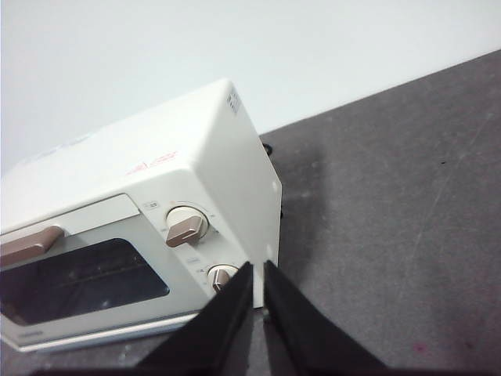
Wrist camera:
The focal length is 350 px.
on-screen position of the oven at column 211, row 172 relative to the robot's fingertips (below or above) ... Above.
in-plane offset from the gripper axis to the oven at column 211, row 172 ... 4 centimetres to the left, then 2 centimetres down.
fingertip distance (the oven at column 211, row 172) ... 18 centimetres.
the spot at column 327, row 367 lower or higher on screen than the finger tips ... Lower.
